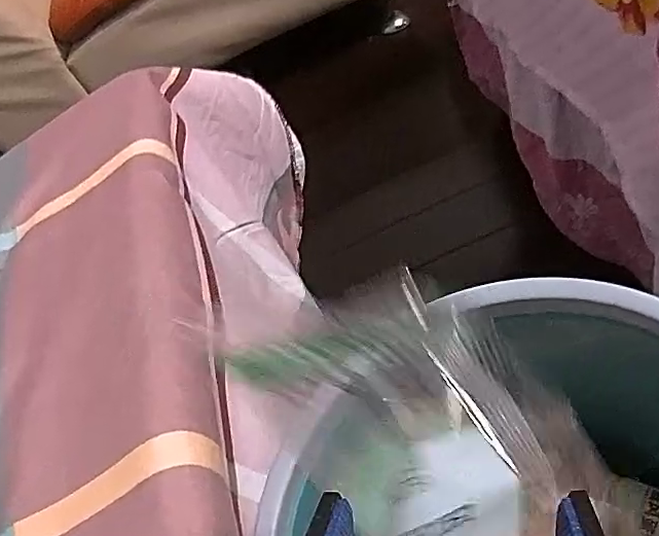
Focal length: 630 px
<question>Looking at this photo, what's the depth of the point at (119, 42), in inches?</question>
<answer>About 41.9 inches.</answer>
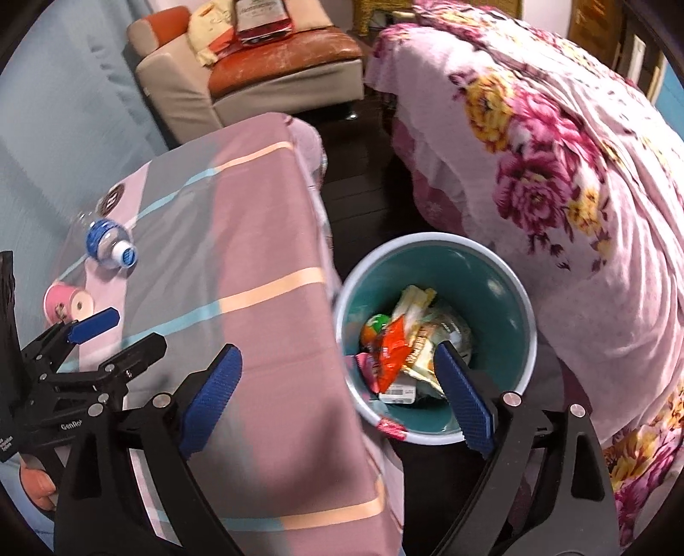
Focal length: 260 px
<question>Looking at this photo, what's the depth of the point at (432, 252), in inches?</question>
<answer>About 12.1 inches.</answer>
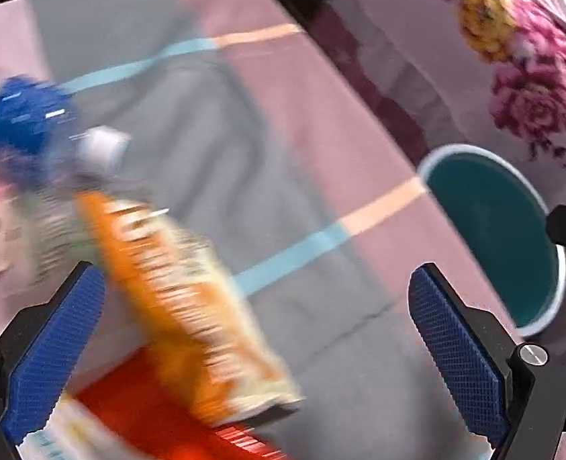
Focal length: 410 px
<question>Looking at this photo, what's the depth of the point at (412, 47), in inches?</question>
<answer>About 22.8 inches.</answer>
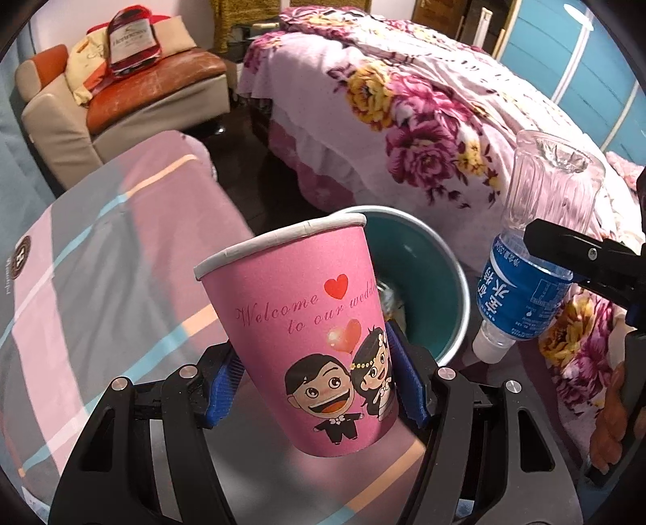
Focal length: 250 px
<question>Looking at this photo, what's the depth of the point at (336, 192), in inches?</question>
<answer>About 22.7 inches.</answer>
